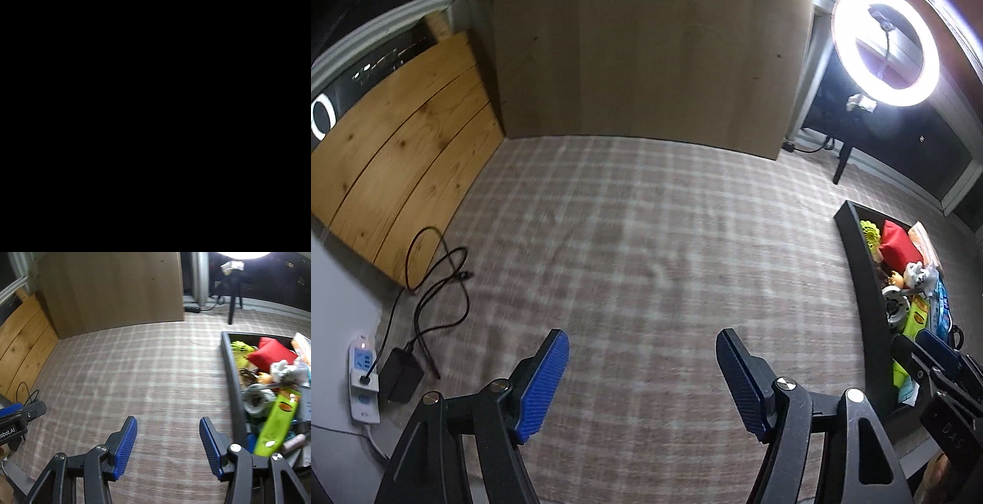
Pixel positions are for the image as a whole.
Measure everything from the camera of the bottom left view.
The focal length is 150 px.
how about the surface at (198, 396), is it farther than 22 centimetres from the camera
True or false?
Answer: true
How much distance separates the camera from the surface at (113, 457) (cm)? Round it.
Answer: ~7 centimetres
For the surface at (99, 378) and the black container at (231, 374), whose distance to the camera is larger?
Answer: the surface at (99, 378)
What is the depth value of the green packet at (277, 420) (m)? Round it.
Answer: ~0.17 metres
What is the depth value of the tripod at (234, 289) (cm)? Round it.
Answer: ~35 centimetres
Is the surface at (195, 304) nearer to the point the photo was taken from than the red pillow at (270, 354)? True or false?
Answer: false
